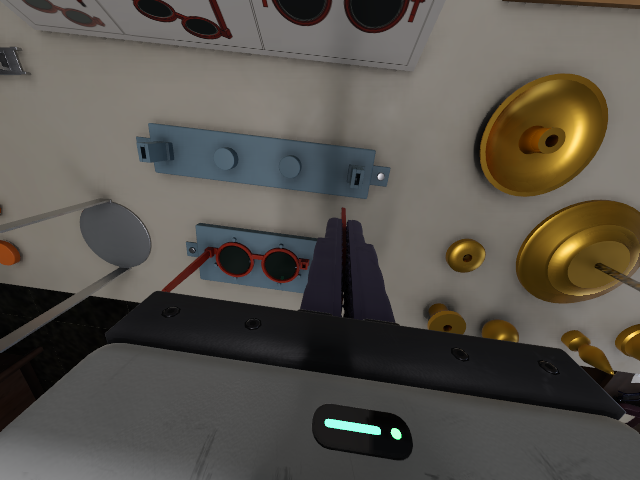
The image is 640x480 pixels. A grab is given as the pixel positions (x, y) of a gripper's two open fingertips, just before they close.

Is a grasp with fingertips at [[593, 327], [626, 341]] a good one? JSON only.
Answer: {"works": false, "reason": "misses"}

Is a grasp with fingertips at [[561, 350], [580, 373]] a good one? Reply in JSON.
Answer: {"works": false, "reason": "misses"}

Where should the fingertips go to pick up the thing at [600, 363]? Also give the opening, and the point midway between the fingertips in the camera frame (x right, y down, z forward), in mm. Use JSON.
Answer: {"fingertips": [[574, 359], [605, 346]], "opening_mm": 41, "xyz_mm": [382, 160, 354]}

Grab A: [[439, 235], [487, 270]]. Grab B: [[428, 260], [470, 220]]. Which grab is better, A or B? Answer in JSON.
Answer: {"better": "A", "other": "slips"}

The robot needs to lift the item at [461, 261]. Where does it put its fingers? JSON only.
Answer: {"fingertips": [[442, 269], [485, 237]]}

